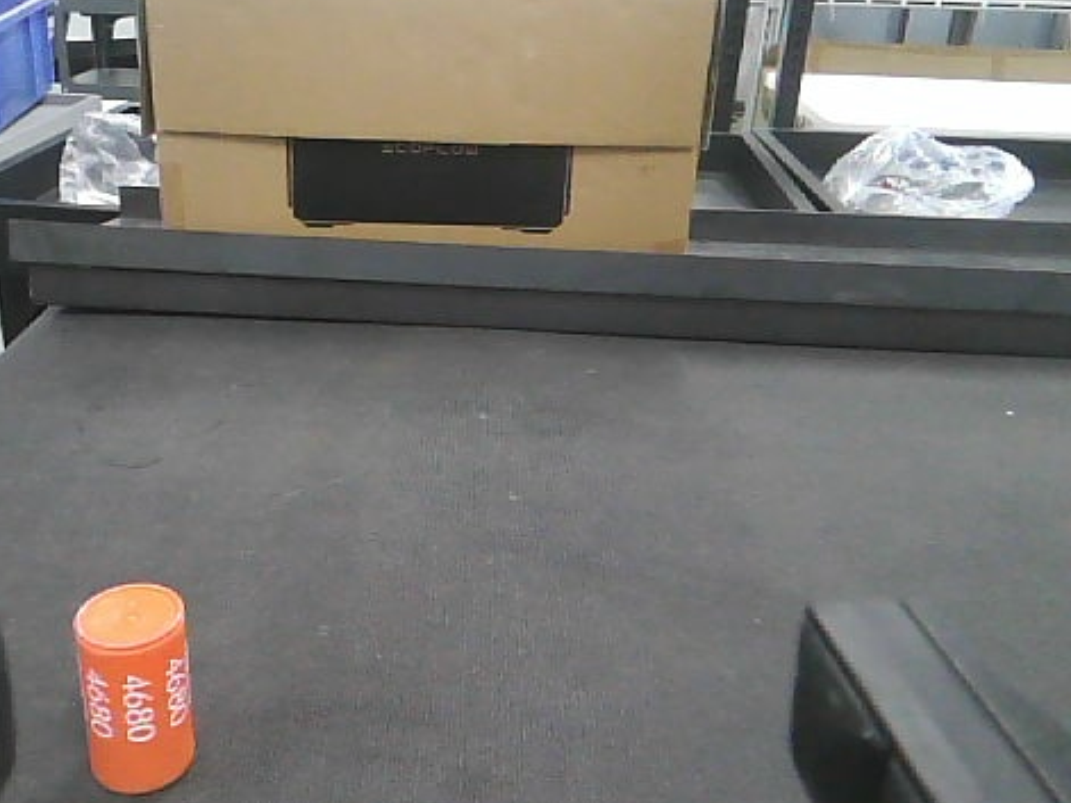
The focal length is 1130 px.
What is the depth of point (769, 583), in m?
0.656
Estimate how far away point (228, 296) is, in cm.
100.4
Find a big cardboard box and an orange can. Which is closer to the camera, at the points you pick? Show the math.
Big cardboard box: at (344, 94), depth ≈ 93.9 cm
Orange can: at (128, 626), depth ≈ 47.7 cm
Depths: 47.7 < 93.9
Answer: orange can
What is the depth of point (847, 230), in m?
1.198
